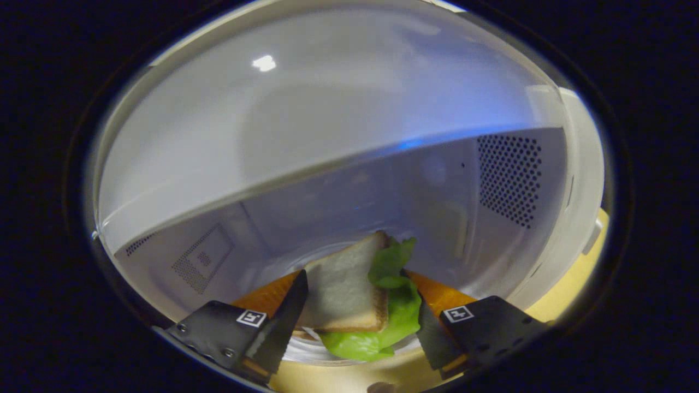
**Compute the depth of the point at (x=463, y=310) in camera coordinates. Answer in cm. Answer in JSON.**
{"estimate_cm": 5.8}

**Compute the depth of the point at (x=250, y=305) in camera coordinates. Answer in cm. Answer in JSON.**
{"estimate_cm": 7.3}

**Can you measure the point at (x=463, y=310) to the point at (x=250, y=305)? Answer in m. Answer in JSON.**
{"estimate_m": 0.117}

